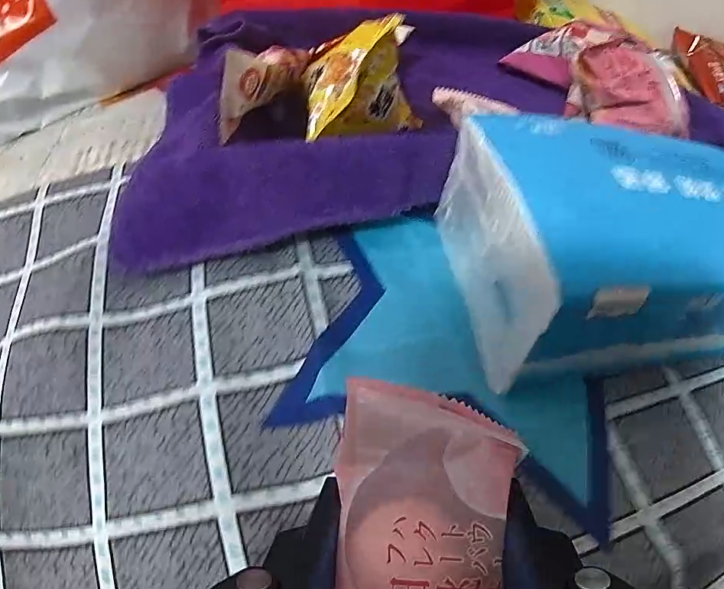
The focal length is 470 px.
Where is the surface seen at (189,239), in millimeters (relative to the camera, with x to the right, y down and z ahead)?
(-66, -22, 172)

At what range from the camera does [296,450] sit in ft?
0.434

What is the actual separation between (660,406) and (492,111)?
165mm

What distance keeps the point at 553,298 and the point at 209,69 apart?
0.199m

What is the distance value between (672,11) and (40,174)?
63.9 cm

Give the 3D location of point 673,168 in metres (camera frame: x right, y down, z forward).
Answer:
(0.110, -0.051, 0.140)

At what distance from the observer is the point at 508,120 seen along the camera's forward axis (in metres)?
0.150

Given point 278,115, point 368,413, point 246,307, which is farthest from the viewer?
point 278,115

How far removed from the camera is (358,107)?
18.4 cm

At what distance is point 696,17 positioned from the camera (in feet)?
1.326

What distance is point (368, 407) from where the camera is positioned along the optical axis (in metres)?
0.108

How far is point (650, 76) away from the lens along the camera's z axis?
20.7 cm

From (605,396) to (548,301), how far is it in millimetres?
63

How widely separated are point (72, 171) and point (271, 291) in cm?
16.4

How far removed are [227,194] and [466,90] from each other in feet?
0.610

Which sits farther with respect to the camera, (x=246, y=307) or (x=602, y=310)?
(x=246, y=307)

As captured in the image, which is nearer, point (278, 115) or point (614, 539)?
point (614, 539)

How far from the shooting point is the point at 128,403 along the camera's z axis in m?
0.140

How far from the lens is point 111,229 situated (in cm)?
18.3

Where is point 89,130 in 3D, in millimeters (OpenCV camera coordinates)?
(-179, -113, 259)

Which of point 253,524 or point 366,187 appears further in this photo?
point 366,187

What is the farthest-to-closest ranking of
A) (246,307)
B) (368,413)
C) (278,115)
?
(278,115), (246,307), (368,413)

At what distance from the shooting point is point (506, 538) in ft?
0.282
